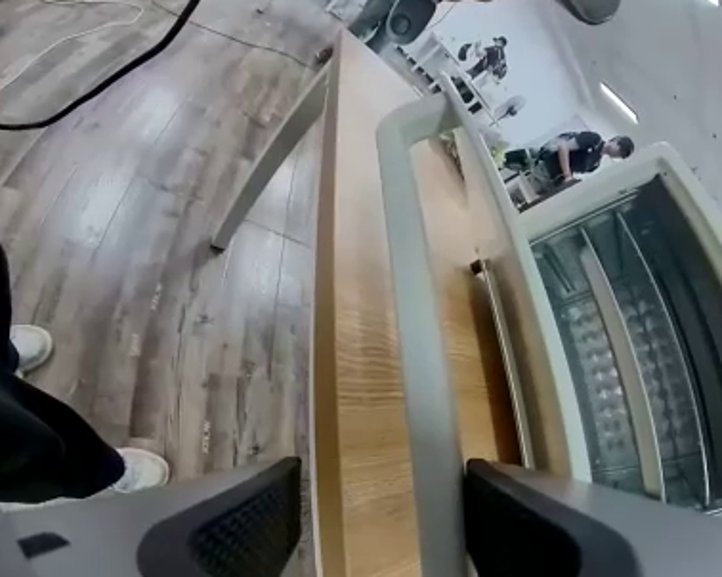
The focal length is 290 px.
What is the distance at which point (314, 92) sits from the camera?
1.837 feet

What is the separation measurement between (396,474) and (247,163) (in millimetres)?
1351

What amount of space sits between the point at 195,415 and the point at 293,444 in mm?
317

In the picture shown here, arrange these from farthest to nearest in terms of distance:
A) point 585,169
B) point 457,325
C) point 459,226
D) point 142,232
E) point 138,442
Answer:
point 585,169 > point 142,232 > point 138,442 > point 459,226 > point 457,325

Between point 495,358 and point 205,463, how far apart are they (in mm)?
797

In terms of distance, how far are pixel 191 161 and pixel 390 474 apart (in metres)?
1.268

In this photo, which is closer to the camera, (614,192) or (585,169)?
(614,192)

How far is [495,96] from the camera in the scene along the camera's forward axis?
119.31 inches

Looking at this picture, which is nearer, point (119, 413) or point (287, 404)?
point (119, 413)

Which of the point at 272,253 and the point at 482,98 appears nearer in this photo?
the point at 272,253

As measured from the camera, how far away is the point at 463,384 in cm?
25.1

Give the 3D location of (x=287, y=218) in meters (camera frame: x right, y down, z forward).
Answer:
(-0.315, -0.301, 1.231)

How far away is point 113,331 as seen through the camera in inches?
25.89

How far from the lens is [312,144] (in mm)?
1566

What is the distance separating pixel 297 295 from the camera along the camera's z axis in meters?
1.101

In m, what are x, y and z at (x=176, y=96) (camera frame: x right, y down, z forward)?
(-0.827, -0.876, 1.091)

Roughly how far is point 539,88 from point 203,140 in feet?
20.228

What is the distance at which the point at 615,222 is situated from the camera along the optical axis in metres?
0.247

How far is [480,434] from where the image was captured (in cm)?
23.9

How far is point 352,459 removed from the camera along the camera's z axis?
0.145 metres

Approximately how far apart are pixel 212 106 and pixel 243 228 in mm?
700

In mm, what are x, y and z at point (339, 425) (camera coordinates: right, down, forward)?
(-13, 75, 149)

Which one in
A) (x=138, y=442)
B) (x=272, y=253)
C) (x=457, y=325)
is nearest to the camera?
(x=457, y=325)
